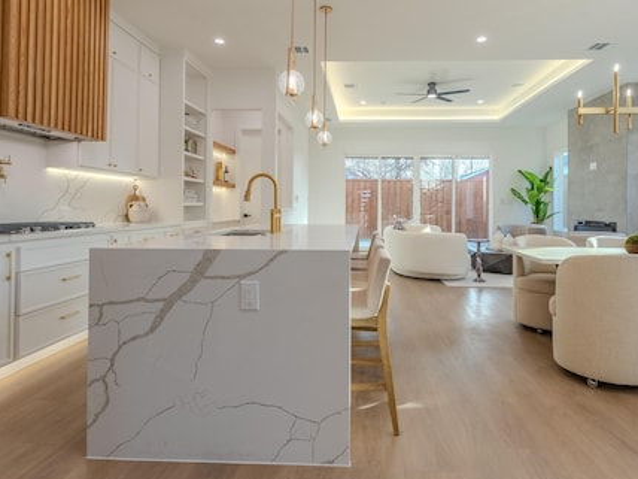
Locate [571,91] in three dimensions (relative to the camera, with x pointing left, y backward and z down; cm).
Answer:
(-396, -587, -231)

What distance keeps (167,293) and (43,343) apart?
5.95 ft

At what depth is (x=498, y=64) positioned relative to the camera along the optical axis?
549cm

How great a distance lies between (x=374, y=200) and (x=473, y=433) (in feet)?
24.4

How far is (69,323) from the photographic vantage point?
321 cm

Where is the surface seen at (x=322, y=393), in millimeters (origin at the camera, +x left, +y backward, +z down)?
(-25, -1703, 616)

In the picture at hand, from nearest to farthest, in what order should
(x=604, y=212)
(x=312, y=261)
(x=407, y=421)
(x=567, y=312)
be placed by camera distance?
(x=312, y=261) → (x=407, y=421) → (x=567, y=312) → (x=604, y=212)

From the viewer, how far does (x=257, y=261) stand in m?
1.69

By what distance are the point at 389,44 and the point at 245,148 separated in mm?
3166

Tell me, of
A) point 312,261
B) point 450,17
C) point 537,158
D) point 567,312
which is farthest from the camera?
point 537,158

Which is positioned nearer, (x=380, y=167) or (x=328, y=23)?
(x=328, y=23)

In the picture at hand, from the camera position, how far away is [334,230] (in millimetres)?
2693

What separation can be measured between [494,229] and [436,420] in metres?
7.45

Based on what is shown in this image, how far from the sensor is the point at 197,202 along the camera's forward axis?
524cm

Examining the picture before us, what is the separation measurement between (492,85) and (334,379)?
6.52 m

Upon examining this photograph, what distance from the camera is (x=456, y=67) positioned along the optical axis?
226 inches

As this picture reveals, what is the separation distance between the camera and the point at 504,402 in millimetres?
2216

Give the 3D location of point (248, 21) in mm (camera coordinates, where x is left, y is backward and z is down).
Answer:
(675, -3900, -2127)

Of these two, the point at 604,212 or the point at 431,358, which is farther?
the point at 604,212

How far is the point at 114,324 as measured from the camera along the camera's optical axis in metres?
1.77

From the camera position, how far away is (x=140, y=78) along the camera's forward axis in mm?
4291

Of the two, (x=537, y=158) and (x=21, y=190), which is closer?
(x=21, y=190)

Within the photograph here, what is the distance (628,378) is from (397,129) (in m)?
7.34
